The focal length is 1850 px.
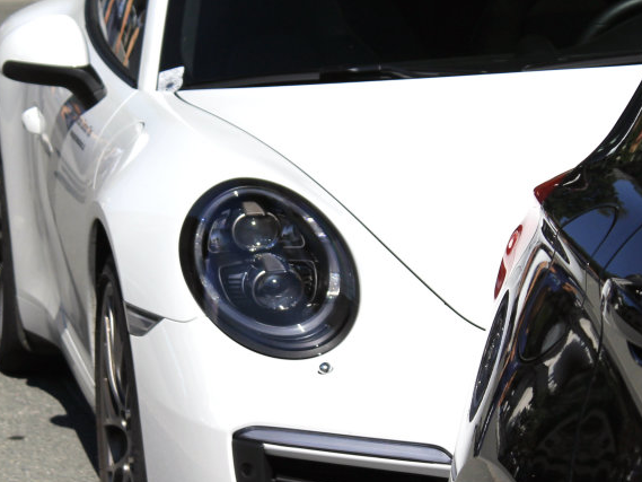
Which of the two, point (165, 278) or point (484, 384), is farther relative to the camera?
point (165, 278)

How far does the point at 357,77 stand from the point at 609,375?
2.11m

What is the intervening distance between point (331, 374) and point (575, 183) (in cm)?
81

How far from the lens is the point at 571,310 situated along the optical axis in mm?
2258

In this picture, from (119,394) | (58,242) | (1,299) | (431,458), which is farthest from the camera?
(1,299)

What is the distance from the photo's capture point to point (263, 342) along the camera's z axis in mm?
3301

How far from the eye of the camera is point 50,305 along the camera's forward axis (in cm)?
497

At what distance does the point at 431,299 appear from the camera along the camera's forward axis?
129 inches

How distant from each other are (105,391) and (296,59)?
0.87 m

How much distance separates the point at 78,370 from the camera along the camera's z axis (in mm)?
4515

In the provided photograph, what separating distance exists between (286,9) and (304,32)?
84 mm

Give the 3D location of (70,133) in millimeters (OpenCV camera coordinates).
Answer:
(-609, -261, 4497)

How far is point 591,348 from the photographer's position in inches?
84.3

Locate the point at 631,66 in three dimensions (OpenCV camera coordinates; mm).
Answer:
(673, -379, 4037)

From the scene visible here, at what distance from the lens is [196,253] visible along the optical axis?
135 inches

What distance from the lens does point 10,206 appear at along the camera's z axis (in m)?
5.39

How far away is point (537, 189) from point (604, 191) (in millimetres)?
267

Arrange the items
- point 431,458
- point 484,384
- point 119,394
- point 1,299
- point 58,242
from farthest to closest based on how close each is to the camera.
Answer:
point 1,299 > point 58,242 > point 119,394 > point 431,458 > point 484,384

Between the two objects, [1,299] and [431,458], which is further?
[1,299]

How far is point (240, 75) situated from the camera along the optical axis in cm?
414

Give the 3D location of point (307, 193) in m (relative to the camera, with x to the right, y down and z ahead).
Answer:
(-0.03, -0.09, 3.43)

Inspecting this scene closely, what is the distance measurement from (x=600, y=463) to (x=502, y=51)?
256 centimetres

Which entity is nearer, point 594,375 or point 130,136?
point 594,375
